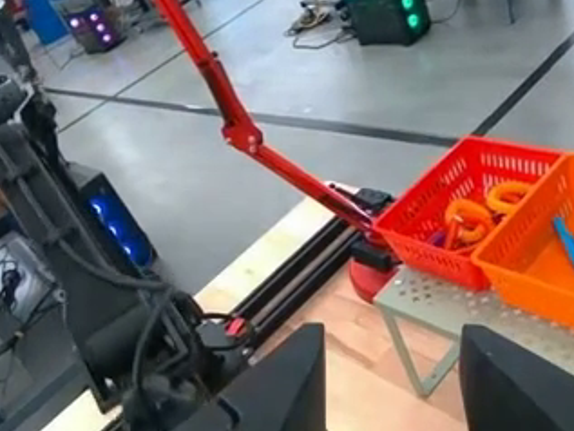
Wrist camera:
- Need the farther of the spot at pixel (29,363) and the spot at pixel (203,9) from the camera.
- The spot at pixel (203,9)
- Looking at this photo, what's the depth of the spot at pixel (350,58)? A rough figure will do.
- 4.0m
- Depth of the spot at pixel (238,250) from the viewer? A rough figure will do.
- 2.6m
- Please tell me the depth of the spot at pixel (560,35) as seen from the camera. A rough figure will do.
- 3.1m
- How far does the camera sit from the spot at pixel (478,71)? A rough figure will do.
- 3.1m
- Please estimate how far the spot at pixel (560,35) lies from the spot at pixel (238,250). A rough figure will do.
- 2.1m
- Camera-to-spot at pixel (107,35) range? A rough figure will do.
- 6.6m
